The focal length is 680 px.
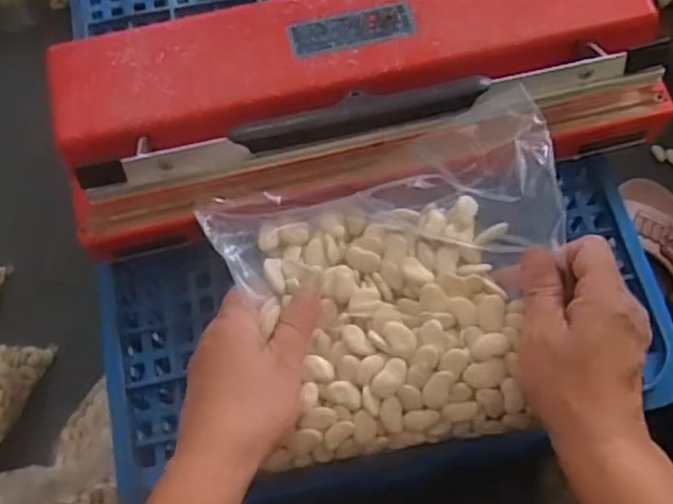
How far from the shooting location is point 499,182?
407 mm

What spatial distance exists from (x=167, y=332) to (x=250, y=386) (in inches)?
6.30

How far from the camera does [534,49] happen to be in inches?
18.80

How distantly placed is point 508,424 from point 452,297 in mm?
80

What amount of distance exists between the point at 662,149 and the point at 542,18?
0.470 meters

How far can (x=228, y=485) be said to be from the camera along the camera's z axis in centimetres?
32.9

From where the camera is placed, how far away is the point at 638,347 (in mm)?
352

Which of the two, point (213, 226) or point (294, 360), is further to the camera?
point (213, 226)

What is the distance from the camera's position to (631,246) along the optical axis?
50.5 centimetres

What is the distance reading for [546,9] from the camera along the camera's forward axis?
48.4 cm

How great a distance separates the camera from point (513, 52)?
1.551ft

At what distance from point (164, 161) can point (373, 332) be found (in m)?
0.173

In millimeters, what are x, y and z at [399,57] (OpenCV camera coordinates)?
(44, -135, 472)

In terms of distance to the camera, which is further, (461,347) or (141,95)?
(141,95)

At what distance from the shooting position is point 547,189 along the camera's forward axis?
0.397m

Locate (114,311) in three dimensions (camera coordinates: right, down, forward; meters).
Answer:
(-0.163, 0.044, 0.501)

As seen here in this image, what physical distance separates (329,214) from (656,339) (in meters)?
0.247

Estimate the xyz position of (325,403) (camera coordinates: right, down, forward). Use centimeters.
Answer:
(-0.6, 8.7, 39.0)

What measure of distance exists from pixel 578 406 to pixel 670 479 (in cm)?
5.3

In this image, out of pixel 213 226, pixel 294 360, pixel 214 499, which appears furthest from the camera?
pixel 213 226

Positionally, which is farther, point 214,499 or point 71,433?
point 71,433

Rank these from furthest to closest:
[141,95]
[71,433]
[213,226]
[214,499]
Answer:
1. [71,433]
2. [141,95]
3. [213,226]
4. [214,499]

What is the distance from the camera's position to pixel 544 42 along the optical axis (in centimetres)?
48.0
